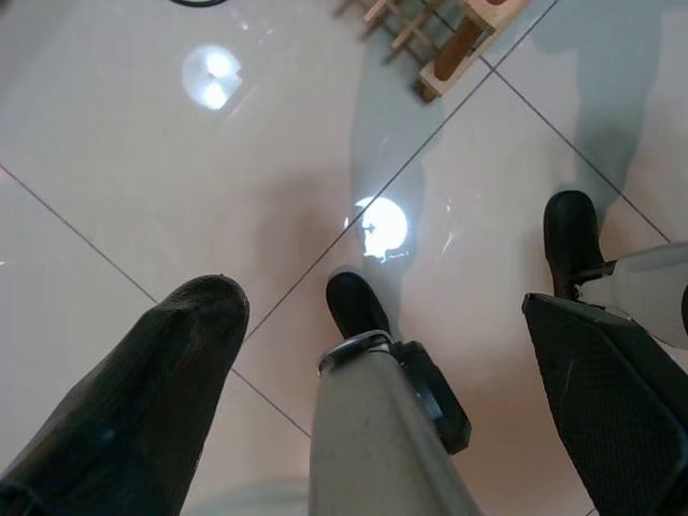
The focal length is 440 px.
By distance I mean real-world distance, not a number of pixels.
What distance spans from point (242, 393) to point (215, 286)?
24.23 inches

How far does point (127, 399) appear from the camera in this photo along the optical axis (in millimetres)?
60

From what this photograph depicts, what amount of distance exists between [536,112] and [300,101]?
325 millimetres

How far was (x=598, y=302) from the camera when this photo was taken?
0.536 metres

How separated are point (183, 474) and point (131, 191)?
63.0 centimetres

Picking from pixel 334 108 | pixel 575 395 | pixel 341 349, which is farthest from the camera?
pixel 334 108

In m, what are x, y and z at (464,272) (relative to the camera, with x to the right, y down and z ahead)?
(0.168, 0.014, 0.637)

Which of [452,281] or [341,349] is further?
[452,281]

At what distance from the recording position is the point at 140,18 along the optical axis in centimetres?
58.3

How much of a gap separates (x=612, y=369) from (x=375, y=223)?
1.848 ft

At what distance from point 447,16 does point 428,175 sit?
21.5 centimetres

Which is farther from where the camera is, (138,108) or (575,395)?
(138,108)

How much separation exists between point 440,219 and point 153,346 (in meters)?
0.584

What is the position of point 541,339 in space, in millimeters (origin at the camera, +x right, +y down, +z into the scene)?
(43, 17, 97)

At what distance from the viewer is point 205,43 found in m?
0.585

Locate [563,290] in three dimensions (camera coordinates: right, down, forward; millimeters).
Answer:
(307, 39, 624)

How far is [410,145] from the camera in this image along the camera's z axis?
1.992 feet

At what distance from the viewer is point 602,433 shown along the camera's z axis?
73 mm

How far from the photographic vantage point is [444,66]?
1.589ft

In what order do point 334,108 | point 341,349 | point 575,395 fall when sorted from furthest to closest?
point 334,108, point 341,349, point 575,395

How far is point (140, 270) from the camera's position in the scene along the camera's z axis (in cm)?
64.0

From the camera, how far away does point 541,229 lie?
625mm
